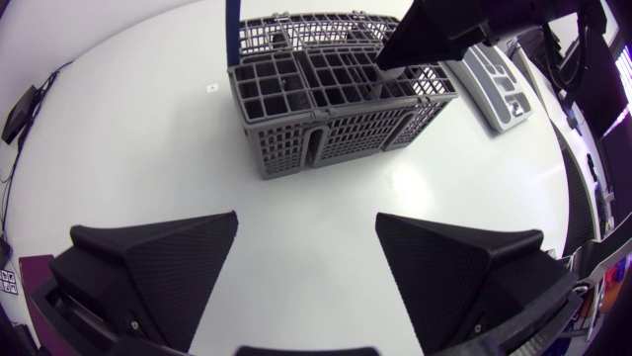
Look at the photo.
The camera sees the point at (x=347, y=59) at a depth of 0.195 m.
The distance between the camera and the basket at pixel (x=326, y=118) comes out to 0.160 m.
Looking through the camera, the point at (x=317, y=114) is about 0.154 m away.
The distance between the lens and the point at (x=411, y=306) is 0.069 m.
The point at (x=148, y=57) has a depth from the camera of 0.335 m.
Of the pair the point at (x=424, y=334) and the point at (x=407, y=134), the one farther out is the point at (x=407, y=134).
